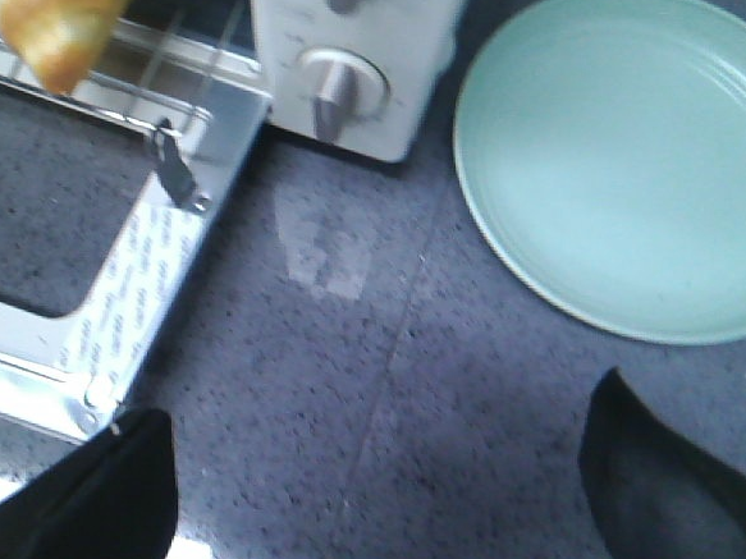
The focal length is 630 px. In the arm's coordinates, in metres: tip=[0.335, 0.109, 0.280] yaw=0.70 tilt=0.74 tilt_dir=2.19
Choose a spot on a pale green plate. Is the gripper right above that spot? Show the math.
Pale green plate: at (614, 131)
Going straight down, the gripper lands at: (352, 493)
Offset right in the image ≈ 0.140 m
Offset up in the image ≈ 0.177 m
Image right, in the arm's axes = (cos(yaw), sin(yaw)) = (cos(0.70), sin(0.70)) = (0.765, 0.644)
Image up, in the arm's axes = (-sin(yaw), cos(yaw)) = (-0.644, 0.765)
Move = offset right × image right + offset up × image up = 0.140 × (0.765, 0.644) + 0.177 × (-0.644, 0.765) = (-0.007, 0.226) m
New position = tip + move = (0.335, 0.109) + (-0.007, 0.226) = (0.328, 0.335) m
Length of the move = √((-0.007)² + 0.226²) = 0.226 m
Lined up (within 0.02 m)? 0.226 ≥ 0.02, so no
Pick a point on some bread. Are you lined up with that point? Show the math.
Bread: at (56, 24)
Going straight down, the gripper lands at: (352, 493)
Offset right in the image ≈ -0.101 m
Offset up in the image ≈ 0.146 m
Image right, in the arm's axes = (cos(yaw), sin(yaw)) = (cos(0.70), sin(0.70)) = (0.765, 0.644)
Image up, in the arm's axes = (-sin(yaw), cos(yaw)) = (-0.644, 0.765)
Move = offset right × image right + offset up × image up = -0.101 × (0.765, 0.644) + 0.146 × (-0.644, 0.765) = (-0.171, 0.047) m
New position = tip + move = (0.335, 0.109) + (-0.171, 0.047) = (0.164, 0.156) m
Length of the move = √((-0.171)² + 0.047²) = 0.177 m
Lined up (within 0.02 m)? 0.177 ≥ 0.02, so no
